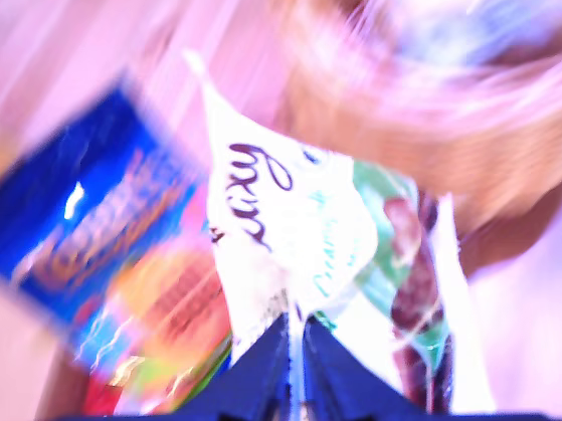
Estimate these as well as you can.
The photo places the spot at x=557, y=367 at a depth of 10.2 inches.
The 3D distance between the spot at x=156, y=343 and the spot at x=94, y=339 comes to 1.4 inches.
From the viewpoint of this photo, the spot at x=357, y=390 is 3.4 inches away.
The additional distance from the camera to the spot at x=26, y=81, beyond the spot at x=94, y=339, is 8.4 inches.
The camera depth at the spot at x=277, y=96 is 15.2 inches.
